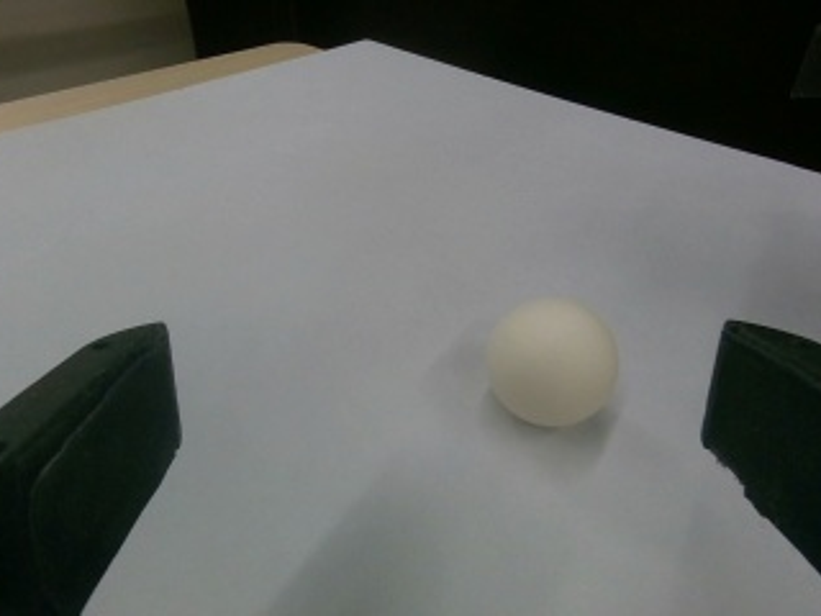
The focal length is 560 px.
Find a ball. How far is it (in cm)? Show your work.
Position in the image: (550, 360)
Edge pixels: (486, 361), (619, 361)
Apparent size = 619 − 486 = 133 px
Real size ≈ 4.0 cm
Distance = focal length × real size / apparent size = 560 × 4.0 / 133 = 16.8 cm
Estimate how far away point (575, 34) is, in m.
0.78
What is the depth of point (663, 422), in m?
0.19
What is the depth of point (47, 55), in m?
1.33
